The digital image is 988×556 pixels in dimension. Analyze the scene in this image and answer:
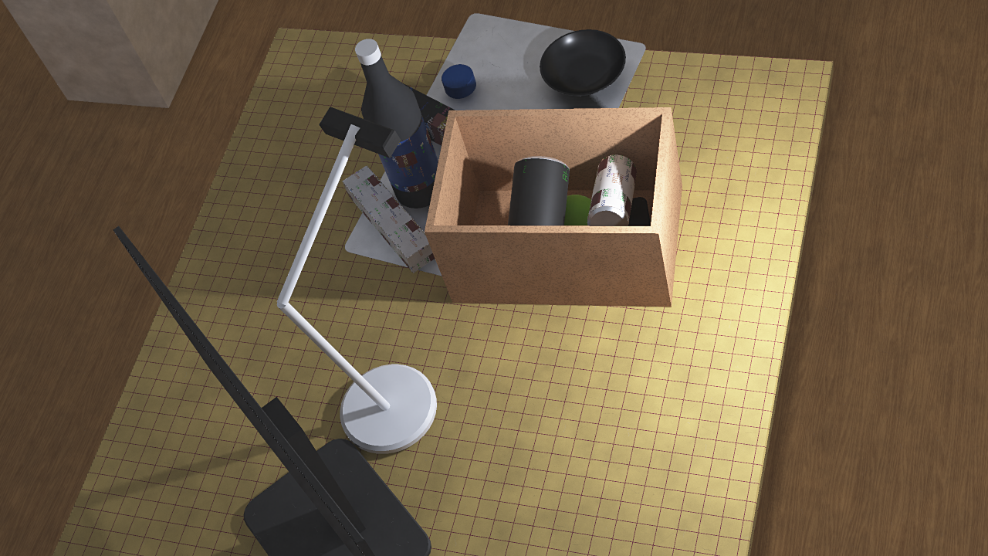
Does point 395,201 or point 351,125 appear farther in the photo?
point 395,201

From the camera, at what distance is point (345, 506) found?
1.79 meters

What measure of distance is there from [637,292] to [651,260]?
7.9 centimetres

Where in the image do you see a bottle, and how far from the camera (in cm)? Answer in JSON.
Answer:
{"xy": [408, 123], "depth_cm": 198.8}

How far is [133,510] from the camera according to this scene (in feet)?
6.37

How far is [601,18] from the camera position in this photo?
349.0 centimetres

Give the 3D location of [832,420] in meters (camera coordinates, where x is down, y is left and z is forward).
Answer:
(0.270, -0.643, 2.804)

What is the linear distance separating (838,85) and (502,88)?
127.0cm

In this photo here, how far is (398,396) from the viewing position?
6.359 ft

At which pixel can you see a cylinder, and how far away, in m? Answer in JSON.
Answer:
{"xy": [458, 81], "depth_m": 2.216}

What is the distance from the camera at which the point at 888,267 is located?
116.73 inches

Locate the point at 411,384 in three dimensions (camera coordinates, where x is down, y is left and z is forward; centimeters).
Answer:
(14.1, 10.8, 194.4)

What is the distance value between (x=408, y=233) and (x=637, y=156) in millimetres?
335

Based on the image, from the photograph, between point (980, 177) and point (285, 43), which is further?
point (980, 177)

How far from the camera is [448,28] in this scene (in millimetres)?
3566

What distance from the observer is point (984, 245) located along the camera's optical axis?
116.18 inches

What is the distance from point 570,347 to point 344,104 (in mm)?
582

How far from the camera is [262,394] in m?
2.00

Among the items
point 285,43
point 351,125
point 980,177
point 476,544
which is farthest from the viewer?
point 980,177
